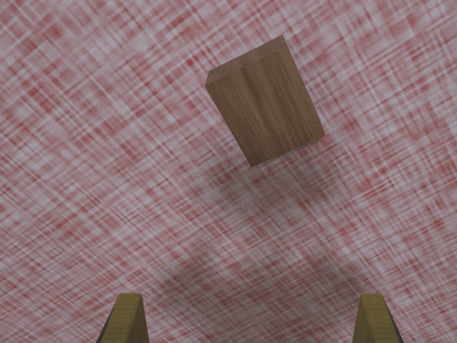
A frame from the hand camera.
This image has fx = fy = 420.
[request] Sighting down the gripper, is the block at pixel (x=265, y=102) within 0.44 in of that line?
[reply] No
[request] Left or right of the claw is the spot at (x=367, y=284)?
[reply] Right
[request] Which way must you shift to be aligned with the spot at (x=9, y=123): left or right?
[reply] Left
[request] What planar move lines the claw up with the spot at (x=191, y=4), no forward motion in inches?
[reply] Left by 1.2 in / up by 2.8 in
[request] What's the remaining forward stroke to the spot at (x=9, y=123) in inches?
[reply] 5.7 in
